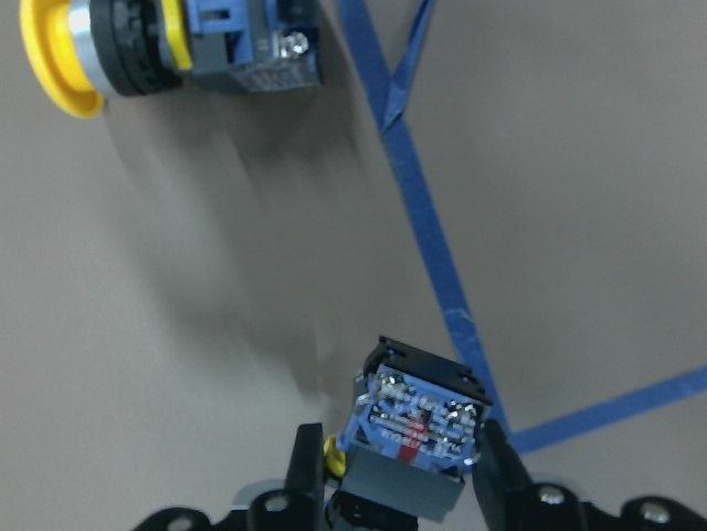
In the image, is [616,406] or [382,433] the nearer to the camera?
[382,433]

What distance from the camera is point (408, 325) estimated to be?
187mm

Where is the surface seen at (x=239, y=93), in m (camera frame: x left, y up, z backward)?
(0.038, 0.057, -0.167)

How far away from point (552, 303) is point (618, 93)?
0.247 feet

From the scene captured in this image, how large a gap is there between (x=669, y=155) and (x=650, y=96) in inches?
0.84

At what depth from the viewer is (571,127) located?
0.176 m

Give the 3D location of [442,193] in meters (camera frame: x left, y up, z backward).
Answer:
(-0.030, 0.026, -0.179)

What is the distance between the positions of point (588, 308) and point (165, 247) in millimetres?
154

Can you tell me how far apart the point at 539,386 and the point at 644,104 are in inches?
4.16

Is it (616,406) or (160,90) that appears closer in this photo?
(160,90)

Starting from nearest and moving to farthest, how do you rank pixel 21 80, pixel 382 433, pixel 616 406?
1. pixel 382 433
2. pixel 21 80
3. pixel 616 406

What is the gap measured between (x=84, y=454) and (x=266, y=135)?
138 mm

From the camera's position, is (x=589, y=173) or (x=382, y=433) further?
(x=589, y=173)

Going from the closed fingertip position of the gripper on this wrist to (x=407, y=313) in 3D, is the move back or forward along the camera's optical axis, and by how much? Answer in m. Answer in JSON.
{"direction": "forward", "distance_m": 0.026}

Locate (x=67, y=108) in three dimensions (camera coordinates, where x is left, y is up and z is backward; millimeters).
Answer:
(83, 46, -147)

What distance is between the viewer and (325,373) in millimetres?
190

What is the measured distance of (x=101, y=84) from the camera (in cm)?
14.5

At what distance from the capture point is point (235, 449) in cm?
19.5

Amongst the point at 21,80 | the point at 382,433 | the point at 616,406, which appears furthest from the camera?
the point at 616,406

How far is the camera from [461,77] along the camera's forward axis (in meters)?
0.172

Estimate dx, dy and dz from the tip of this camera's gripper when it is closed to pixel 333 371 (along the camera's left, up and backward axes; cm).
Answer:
(2.1, 1.9, -2.9)

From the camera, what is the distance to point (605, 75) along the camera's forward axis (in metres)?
0.173

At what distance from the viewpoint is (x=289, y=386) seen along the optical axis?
19.0 cm

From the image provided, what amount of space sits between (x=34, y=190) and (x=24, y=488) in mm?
115

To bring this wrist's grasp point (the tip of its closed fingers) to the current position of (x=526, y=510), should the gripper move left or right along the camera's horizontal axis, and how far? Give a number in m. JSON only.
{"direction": "right", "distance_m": 0.023}

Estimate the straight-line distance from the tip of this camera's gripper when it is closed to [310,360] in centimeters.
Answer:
4.7

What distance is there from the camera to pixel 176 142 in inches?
6.88
